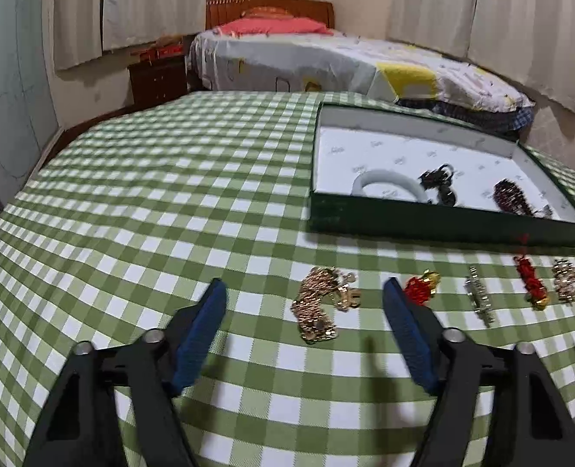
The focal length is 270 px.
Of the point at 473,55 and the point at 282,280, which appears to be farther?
the point at 473,55

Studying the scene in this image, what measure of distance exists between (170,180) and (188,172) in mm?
21

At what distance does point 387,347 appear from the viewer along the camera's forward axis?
0.131 metres

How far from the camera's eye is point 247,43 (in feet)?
3.241

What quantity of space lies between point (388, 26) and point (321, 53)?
1.754 metres

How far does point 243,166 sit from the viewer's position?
264 millimetres

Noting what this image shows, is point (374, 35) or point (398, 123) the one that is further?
point (374, 35)

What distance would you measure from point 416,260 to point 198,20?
8.027ft

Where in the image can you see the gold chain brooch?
(315,301)

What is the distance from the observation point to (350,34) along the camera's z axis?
2064mm

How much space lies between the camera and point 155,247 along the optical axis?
18.2cm

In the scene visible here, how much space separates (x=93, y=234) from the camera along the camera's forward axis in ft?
0.620

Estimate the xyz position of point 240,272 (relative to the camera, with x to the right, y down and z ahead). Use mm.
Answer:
(-30, 25, 169)

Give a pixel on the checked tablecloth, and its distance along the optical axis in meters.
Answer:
(141, 213), 0.209 meters

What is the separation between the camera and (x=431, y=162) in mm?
277

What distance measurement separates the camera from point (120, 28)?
4.306 ft

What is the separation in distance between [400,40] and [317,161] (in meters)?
2.157

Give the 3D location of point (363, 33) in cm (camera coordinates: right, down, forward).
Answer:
(70.1, -190.4, 195.7)

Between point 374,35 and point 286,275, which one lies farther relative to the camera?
point 374,35
